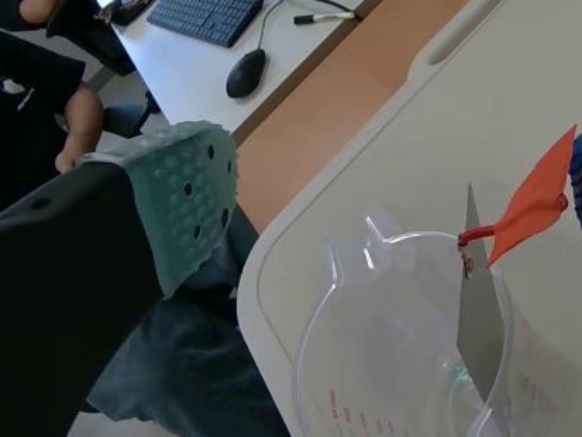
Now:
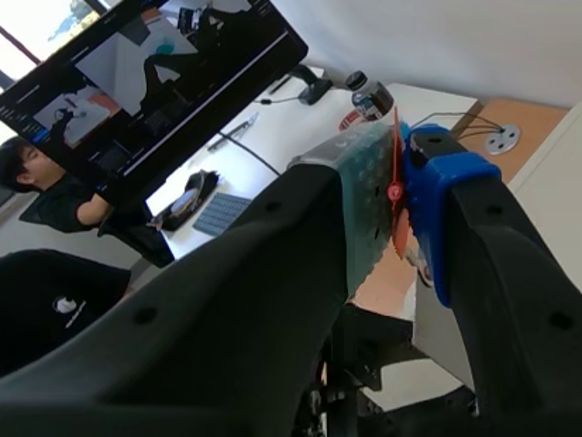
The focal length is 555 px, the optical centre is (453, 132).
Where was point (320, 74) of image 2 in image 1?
out of view
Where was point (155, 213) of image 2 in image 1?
[103, 4]
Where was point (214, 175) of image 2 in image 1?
out of view
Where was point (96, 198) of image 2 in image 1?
out of view
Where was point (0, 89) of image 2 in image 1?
out of view
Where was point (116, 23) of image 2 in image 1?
out of view
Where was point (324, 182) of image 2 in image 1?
on the gripper
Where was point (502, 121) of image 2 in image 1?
out of view
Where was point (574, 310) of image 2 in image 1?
on the gripper
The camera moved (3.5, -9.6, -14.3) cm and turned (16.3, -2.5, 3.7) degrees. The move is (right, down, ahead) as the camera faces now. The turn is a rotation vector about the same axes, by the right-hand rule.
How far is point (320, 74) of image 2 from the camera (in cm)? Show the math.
Same point in image 1: out of view, so can't triangulate
Estimated depth ≈ 180.0 cm
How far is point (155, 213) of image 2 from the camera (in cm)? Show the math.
Same point in image 1: (103, 4)
Lens distortion: too large to triangulate
Estimated depth ≈ 165.2 cm
